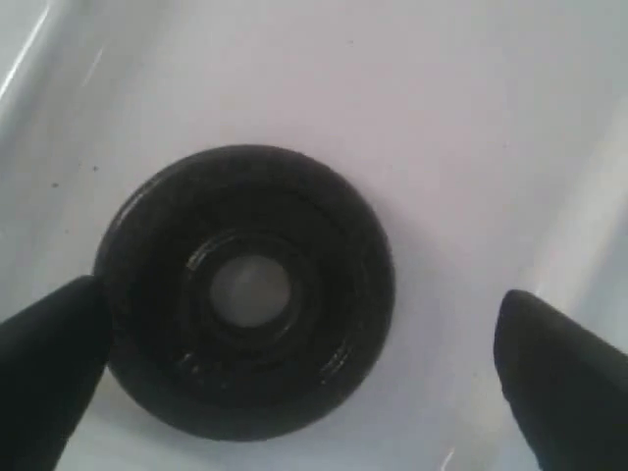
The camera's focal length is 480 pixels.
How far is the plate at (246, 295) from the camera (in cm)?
14.2
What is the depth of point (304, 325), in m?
0.148
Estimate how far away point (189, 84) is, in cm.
15.1
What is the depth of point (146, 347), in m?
0.139
